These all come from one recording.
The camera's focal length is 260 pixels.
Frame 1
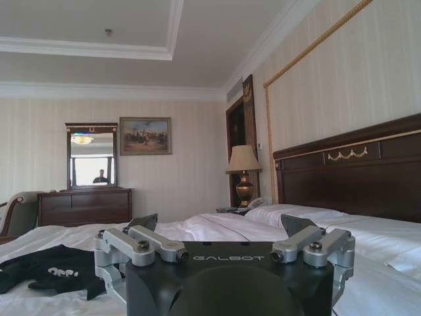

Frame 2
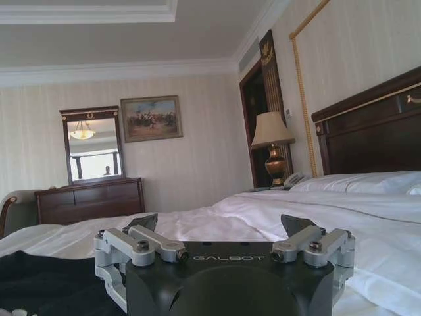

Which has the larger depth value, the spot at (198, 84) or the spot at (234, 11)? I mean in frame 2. spot at (198, 84)
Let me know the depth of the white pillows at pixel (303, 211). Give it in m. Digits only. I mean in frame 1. 1.74
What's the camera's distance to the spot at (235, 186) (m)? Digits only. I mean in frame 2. 3.65
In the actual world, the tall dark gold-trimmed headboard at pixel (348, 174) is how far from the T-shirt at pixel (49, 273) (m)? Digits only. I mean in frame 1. 1.66
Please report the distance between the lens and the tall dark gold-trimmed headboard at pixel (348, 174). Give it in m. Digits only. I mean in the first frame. 1.65
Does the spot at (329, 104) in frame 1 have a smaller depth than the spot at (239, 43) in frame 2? yes
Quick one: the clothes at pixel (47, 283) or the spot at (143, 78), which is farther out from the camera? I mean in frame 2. spot at (143, 78)
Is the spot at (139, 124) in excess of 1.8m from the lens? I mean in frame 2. yes
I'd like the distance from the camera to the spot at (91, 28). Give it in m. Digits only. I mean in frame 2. 2.63
